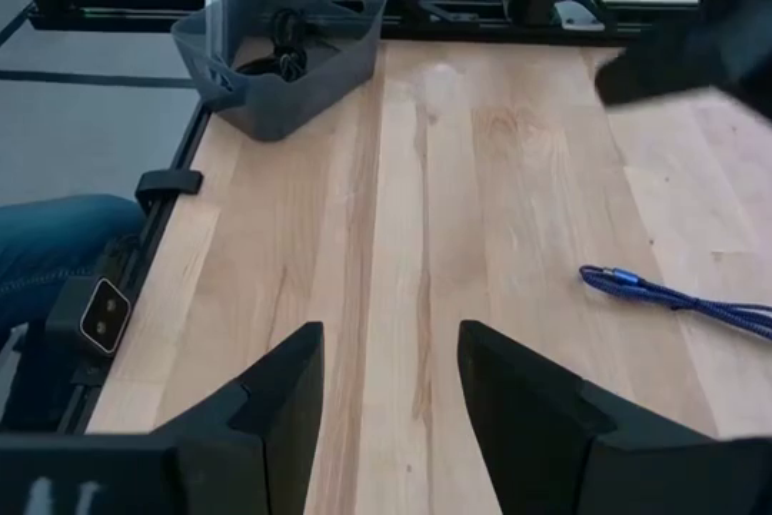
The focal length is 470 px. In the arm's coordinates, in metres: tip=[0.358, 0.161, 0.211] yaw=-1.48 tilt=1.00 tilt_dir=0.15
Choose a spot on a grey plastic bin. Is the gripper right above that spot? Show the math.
Grey plastic bin: pixel (265, 105)
Spot straight below the gripper: (389, 501)
Error right in the image: about -0.100 m
Error up in the image: about 0.325 m
Image right, in the arm's axes = (cos(yaw), sin(yaw)) = (cos(-1.48), sin(-1.48)) = (0.091, -0.996)
Image up, in the arm's axes = (-sin(yaw), cos(yaw)) = (0.996, 0.091)
Move = error right * image right + error up * image up = -0.100 * (0.091, -0.996) + 0.325 * (0.996, 0.091) = (0.315, 0.129) m
Target = tip + move = (0.358, 0.161) + (0.315, 0.129) = (0.673, 0.290) m
Distance to move = sqrt(0.315^2 + 0.129^2) = 0.340 m
Lined up (within 0.02 m)? 0.340 >= 0.02, so no
